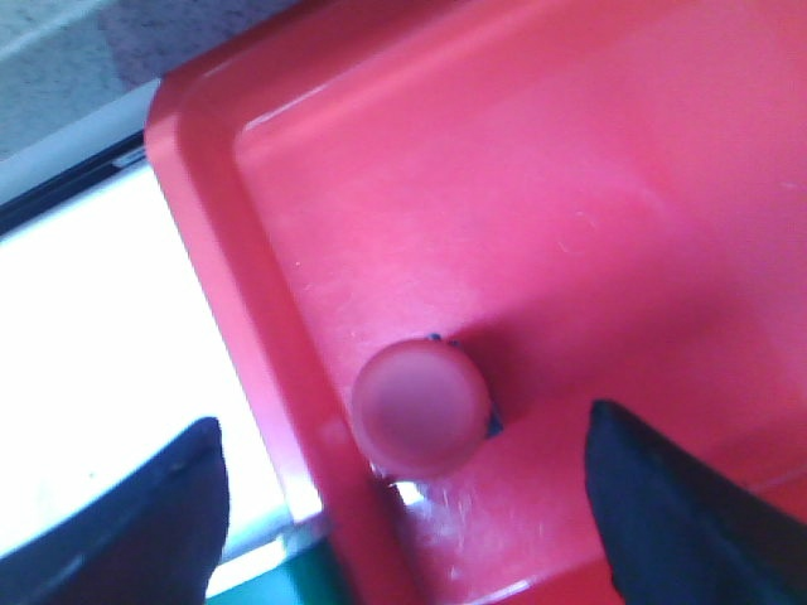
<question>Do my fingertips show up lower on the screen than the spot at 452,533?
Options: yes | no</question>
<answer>no</answer>
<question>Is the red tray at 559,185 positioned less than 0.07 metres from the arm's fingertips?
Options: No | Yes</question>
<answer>No</answer>
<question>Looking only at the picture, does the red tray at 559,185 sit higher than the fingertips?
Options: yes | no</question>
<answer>yes</answer>
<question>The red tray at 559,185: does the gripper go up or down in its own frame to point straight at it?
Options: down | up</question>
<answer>up</answer>
